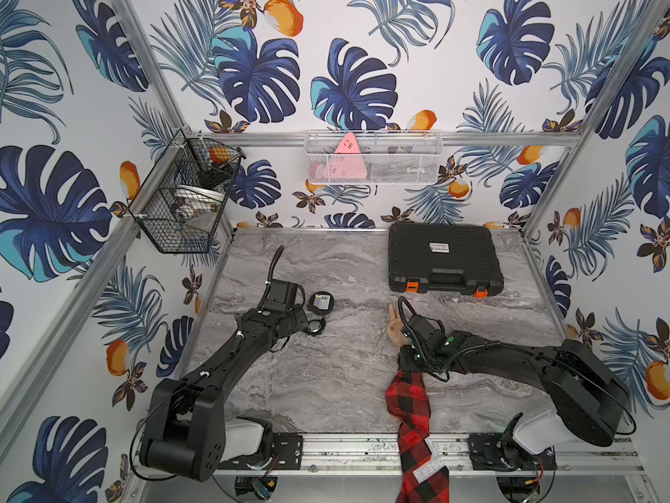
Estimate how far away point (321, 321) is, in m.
0.967
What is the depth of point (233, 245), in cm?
122.6
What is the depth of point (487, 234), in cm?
114.0
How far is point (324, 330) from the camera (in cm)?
96.9
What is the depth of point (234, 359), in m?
0.507
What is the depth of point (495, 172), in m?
1.067
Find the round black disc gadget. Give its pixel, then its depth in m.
(321, 303), 1.013 m
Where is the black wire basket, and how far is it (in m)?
(178, 208), 0.853 m
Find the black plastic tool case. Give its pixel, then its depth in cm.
(454, 258), 106.5 cm
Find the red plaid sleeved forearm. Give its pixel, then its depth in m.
(406, 396), 0.806 m
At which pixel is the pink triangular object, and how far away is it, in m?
(348, 157), 0.941 m
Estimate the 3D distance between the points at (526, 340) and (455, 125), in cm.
68.8
